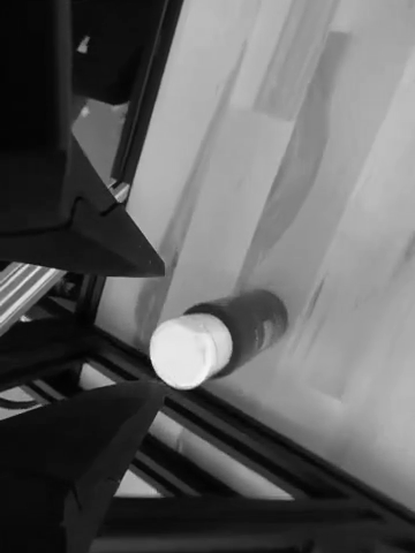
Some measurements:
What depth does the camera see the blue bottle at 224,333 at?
About 15.3 centimetres.
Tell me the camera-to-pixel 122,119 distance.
About 27.0 centimetres.
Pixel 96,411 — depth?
About 8.5 centimetres.
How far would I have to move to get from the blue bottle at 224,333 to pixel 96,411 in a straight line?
About 7.5 centimetres.
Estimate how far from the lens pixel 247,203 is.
About 23.3 centimetres.
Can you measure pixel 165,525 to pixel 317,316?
About 13.3 centimetres.
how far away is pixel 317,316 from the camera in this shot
About 21.6 centimetres.
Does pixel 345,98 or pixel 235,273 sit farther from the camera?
Pixel 235,273.
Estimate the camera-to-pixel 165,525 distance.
About 14.3 centimetres.
